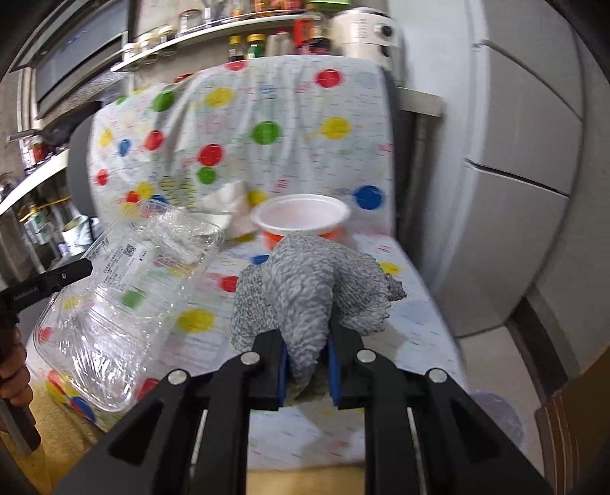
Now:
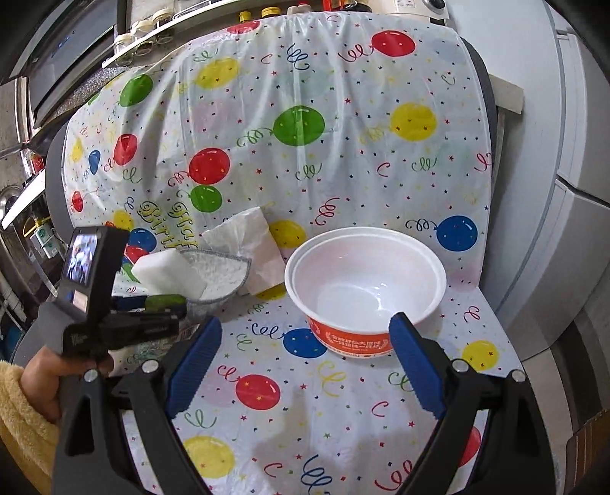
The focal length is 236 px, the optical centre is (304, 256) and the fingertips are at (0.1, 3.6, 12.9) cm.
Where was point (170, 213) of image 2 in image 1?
[181, 185]
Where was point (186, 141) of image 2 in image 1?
[197, 139]
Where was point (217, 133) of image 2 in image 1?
[218, 135]
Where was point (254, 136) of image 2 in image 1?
[240, 138]
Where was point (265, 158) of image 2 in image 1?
[246, 151]
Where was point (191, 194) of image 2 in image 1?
[198, 172]
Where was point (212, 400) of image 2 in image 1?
[204, 290]
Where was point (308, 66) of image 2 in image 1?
[274, 96]
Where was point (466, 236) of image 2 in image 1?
[376, 199]
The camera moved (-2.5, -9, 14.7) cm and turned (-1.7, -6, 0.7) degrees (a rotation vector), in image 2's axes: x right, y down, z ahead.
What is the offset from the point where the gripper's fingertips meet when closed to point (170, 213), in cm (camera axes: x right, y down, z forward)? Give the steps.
Same point in image 1: (181, 185)
Lens distortion: too large to triangulate
Depth ≈ 26.1 cm
Right of the camera ≈ -17.0 cm
Down from the camera ≈ -5.5 cm
Offset = (right, down, depth) - fingertips = (-17.0, -5.5, 26.1) - (0.1, 3.6, 12.9) = (-17.1, -9.1, 13.2) cm
If I closed now, would that point be between the fingertips? no
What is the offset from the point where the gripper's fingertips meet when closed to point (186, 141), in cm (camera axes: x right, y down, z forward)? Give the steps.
Same point in image 1: (197, 139)
Lens distortion: too large to triangulate
Depth ≈ 21.3 cm
Right of the camera ≈ -13.0 cm
Down from the camera ≈ -12.7 cm
Offset = (right, down, depth) - fingertips = (-13.0, -12.7, 21.3) - (0.1, 3.6, 12.9) = (-13.1, -16.3, 8.4) cm
If I closed now, would that point be between the fingertips? no
